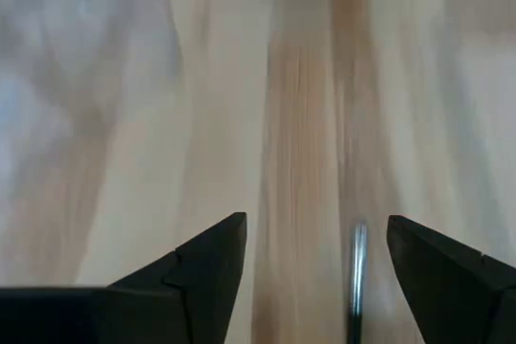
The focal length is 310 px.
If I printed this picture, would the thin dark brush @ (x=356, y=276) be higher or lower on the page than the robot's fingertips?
In the picture, the thin dark brush @ (x=356, y=276) appears lower than the robot's fingertips.
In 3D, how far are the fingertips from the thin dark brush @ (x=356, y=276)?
The distance from the fingertips to the thin dark brush @ (x=356, y=276) is 0.063 m.
